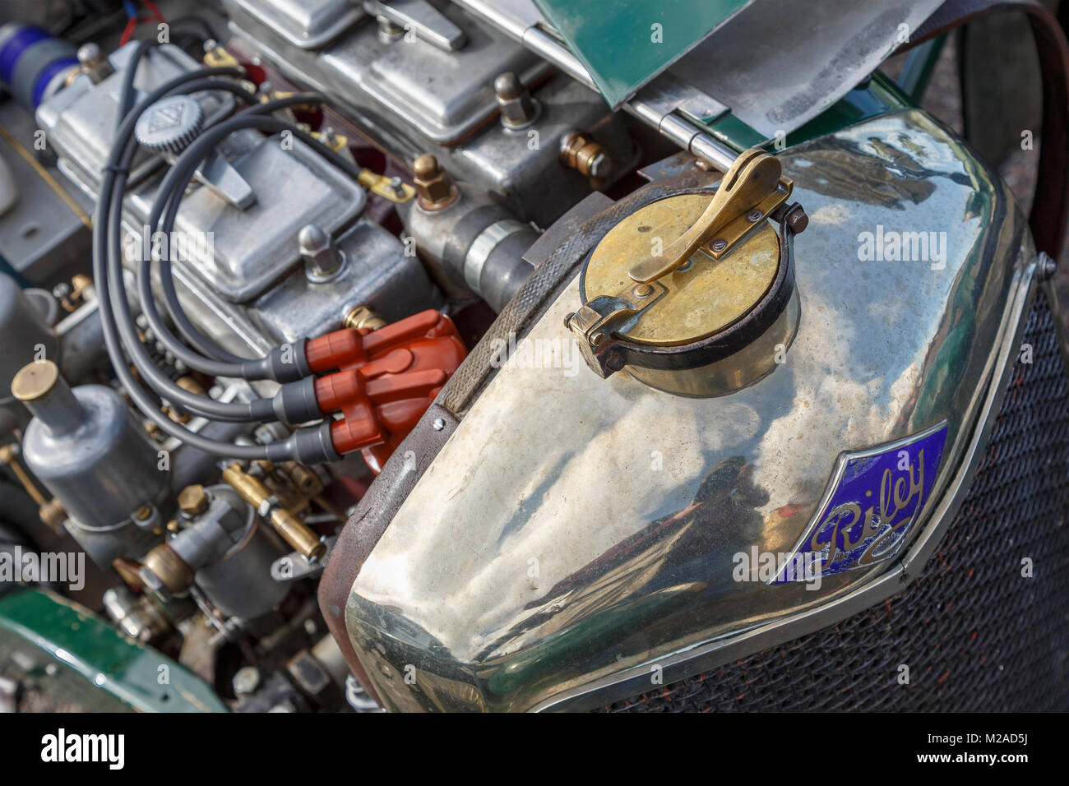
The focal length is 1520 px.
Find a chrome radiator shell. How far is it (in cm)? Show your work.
Location: (730, 443)
Endpoints: (383, 694), (1025, 224)
Apparent size = sqrt((1025 - 383)**2 + (694 - 224)**2) = 796 px
Real size ~ 39.4 cm
Depth = focal length * real size / apparent size = 1520 * 39.4 / 796 = 75.2 cm
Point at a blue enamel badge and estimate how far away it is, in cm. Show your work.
Location: (870, 505)
Endpoints: (787, 582), (945, 422)
Apparent size = sqrt((945 - 787)**2 + (582 - 422)**2) = 225 px
Real size ~ 11.2 cm
Depth = focal length * real size / apparent size = 1520 * 11.2 / 225 = 75.7 cm
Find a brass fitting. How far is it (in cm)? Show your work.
Location: (275, 512)
Endpoints: (227, 468), (321, 557)
Apparent size = sqrt((321 - 227)**2 + (557 - 468)**2) = 129 px
Real size ~ 7.8 cm
Depth = focal length * real size / apparent size = 1520 * 7.8 / 129 = 91.9 cm
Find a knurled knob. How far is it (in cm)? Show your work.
Location: (170, 124)
Endpoints: (137, 141), (202, 109)
Apparent size = sqrt((202 - 137)**2 + (141 - 109)**2) = 72 px
Real size ~ 4.6 cm
Depth = focal length * real size / apparent size = 1520 * 4.6 / 72 = 97.1 cm
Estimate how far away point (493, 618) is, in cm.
74.6
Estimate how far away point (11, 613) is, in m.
1.092
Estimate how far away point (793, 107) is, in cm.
84.8
